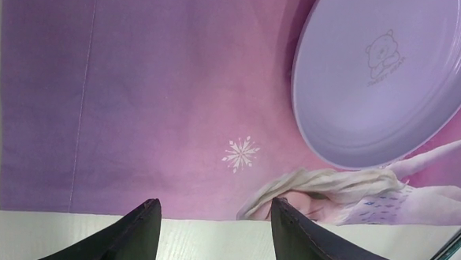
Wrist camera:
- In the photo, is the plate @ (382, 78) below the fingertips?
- No.
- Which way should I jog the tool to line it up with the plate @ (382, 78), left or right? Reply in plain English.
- To line up with the plate @ (382, 78), the gripper must shift right.
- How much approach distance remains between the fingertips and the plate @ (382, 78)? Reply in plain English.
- The axial distance from the jaws to the plate @ (382, 78) is 16 centimeters.
